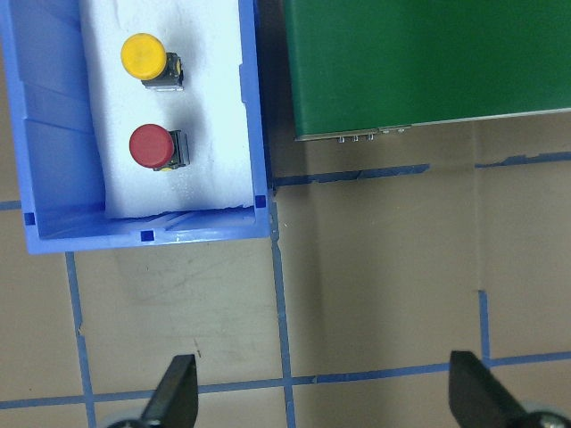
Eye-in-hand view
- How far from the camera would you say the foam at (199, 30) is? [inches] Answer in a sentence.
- Relative to the camera, the foam at (199, 30) sits at a depth of 16.9 in.
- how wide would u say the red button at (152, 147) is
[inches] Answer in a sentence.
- For the red button at (152, 147), the width is 1.5 in.
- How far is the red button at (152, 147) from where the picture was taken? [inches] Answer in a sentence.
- The camera sees the red button at (152, 147) at a depth of 14.3 in.
